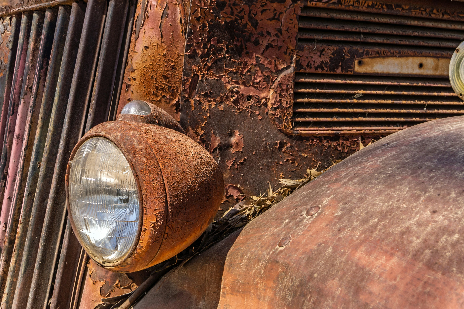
width across the rusty headlight housing at column 139, row 190: 218 mm
the chrome headlight rim end-to-end length: 188 mm
the chrome headlight rim observed depth: 657 mm
the headlight glass lens end-to-end length: 180 mm
sensor-to-rusty headlight housing at column 139, row 190 distance: 656 mm
camera-to-headlight glass lens distance: 697 mm
